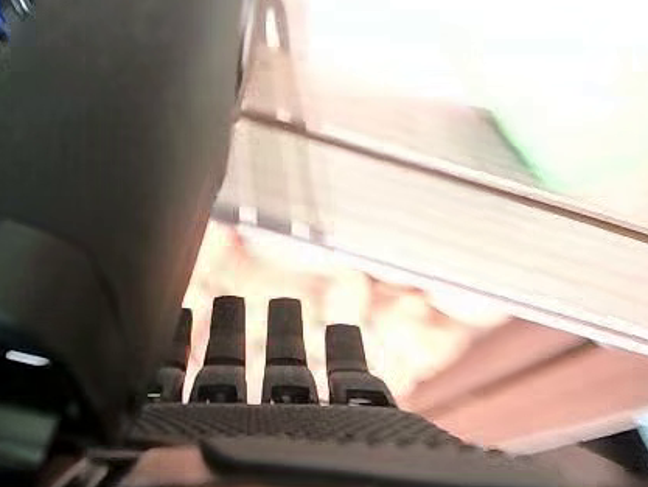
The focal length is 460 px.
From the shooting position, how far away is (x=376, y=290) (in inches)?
17.07

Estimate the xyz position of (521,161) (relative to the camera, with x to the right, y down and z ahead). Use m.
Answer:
(0.116, -0.049, 0.313)

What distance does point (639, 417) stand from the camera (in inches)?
13.62

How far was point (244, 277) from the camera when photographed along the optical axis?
358mm

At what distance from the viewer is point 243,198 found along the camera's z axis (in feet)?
0.79

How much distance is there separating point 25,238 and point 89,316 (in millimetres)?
11

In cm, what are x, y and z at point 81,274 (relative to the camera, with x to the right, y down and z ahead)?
(-2.7, 0.3, 4.9)

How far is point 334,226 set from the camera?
0.25 metres

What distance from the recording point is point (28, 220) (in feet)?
0.16

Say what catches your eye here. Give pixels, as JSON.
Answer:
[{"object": "potatoes", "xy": [300, 288]}]

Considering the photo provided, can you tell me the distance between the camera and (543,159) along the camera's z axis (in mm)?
298

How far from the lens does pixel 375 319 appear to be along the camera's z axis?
45.0 cm
